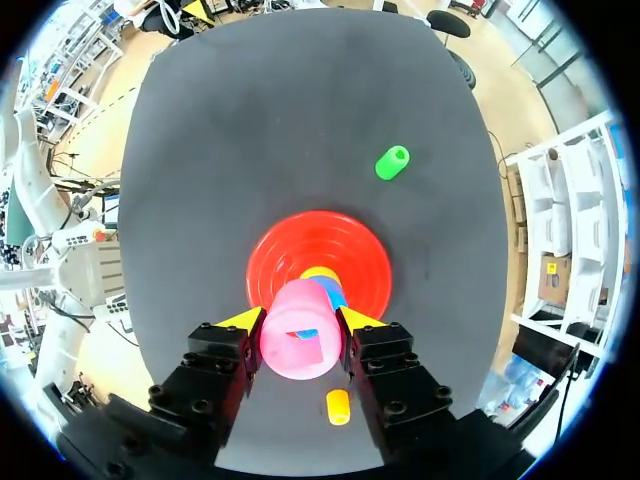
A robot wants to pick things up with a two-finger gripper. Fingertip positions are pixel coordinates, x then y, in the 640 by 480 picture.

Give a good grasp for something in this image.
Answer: [[375, 151], [404, 179]]

